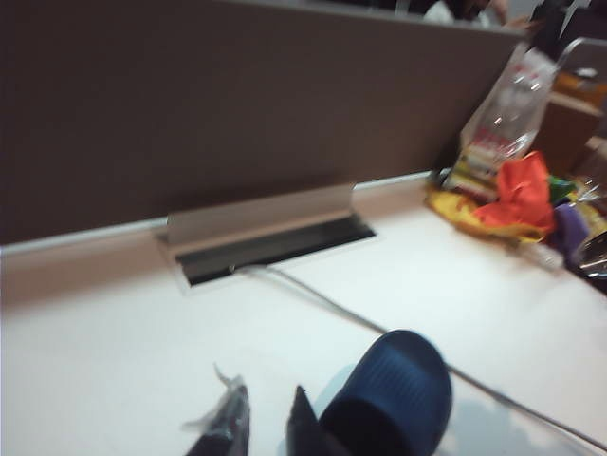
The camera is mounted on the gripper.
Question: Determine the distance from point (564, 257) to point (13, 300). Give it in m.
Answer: About 0.933 meters

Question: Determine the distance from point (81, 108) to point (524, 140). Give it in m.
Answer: About 0.831 meters

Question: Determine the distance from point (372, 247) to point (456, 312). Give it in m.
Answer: About 0.181 meters

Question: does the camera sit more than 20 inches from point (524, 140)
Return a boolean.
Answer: True

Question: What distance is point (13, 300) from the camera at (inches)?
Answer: About 20.9 inches

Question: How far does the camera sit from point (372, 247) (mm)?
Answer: About 786 millimeters

